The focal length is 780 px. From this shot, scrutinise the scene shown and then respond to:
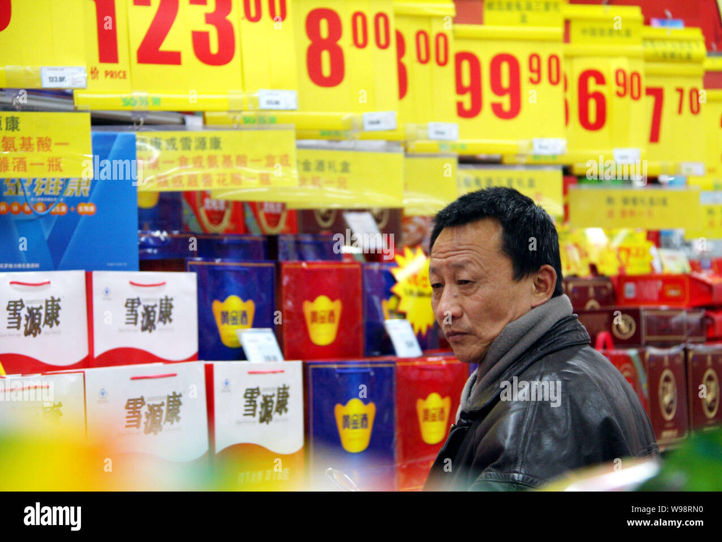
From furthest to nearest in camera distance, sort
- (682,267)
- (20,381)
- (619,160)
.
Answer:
(682,267)
(619,160)
(20,381)

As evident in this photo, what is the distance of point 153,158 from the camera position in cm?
359

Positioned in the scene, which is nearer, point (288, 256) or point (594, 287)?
point (288, 256)

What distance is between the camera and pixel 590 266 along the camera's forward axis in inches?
260

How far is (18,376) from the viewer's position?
2.81 meters

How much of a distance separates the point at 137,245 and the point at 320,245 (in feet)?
3.95

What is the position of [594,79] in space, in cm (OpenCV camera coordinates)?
(171, -140, 571)

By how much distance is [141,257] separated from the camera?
12.2 feet

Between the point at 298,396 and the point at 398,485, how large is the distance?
741mm

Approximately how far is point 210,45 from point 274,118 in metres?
0.47

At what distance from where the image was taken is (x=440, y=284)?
1896mm

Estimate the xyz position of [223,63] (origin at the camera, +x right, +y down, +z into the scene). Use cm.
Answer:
(-66, -100, 377)

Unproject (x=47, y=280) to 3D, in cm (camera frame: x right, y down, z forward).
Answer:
(-123, 4, 308)

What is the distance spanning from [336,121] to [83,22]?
140 cm

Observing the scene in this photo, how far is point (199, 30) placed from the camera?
147 inches

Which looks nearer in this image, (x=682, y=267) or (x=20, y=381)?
(x=20, y=381)

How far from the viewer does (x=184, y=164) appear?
363 cm

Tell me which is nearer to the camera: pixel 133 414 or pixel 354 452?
pixel 133 414

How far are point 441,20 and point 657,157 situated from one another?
222cm

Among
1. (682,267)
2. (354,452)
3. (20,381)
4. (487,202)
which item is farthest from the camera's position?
(682,267)

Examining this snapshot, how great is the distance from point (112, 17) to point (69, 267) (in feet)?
3.90

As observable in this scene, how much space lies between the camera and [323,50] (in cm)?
429
